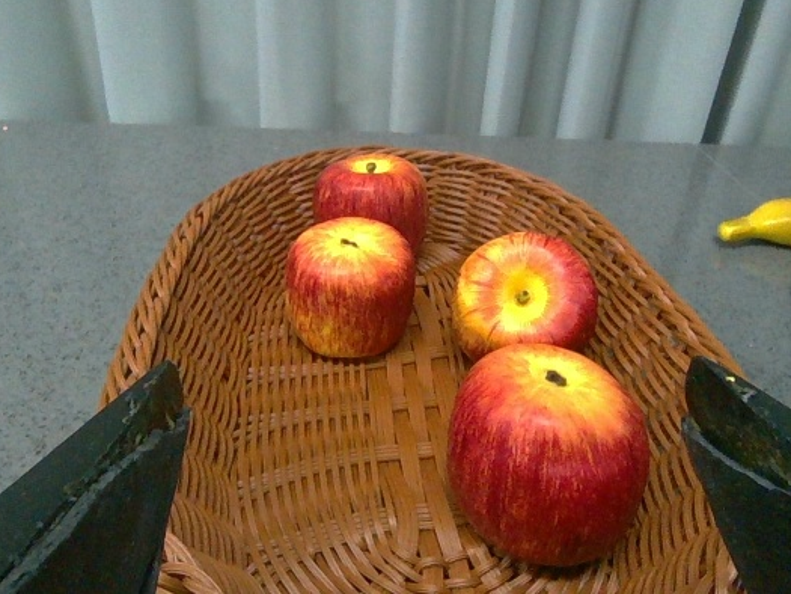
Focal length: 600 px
The depth of the banana basket is twenty-four centimetres.
Measured across, the apple at (547, 454) comes to seven centimetres.
The depth of the apple at (547, 454) is nineteen centimetres.
